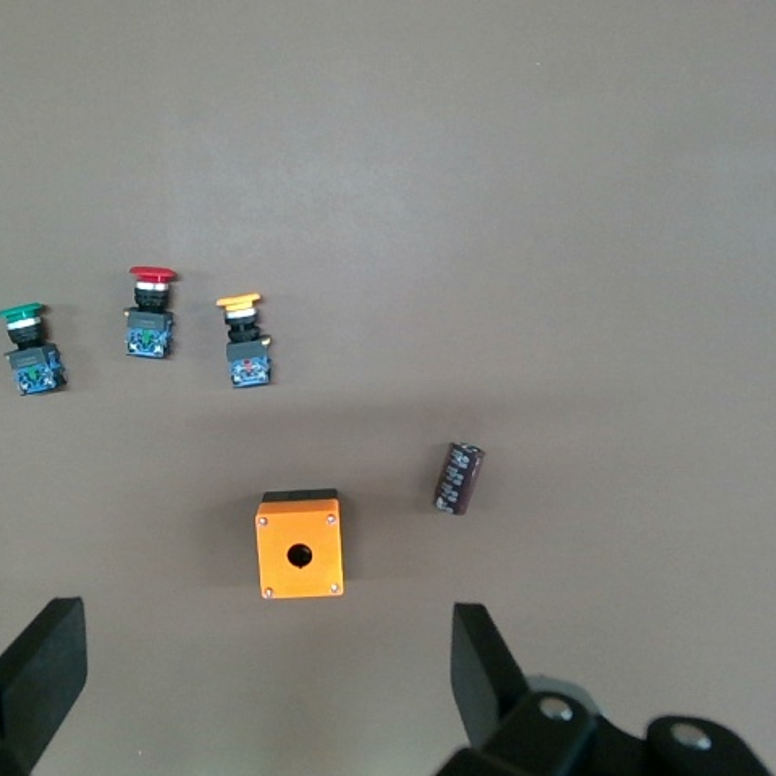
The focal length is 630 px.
Measured across, the orange box near (296,521) comes to 2.8 inches.
In camera coordinates, the orange box near (296,521) has a depth of 21.1 inches.
